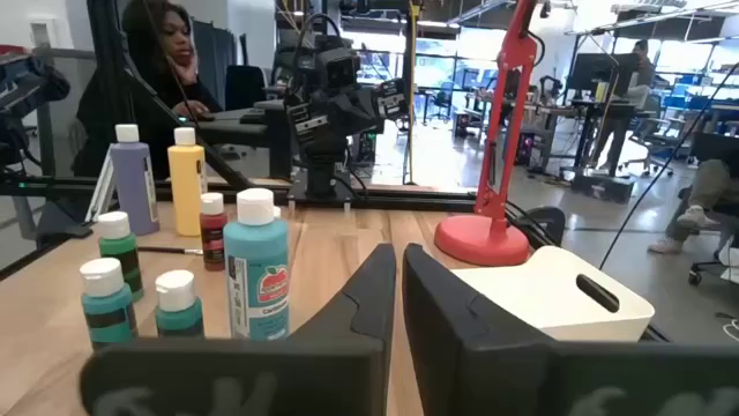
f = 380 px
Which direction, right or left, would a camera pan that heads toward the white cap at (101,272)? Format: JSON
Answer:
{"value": "left"}
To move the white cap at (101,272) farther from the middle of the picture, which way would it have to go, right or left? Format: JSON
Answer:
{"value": "left"}
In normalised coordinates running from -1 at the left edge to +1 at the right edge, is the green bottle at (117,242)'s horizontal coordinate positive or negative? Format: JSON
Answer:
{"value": "negative"}
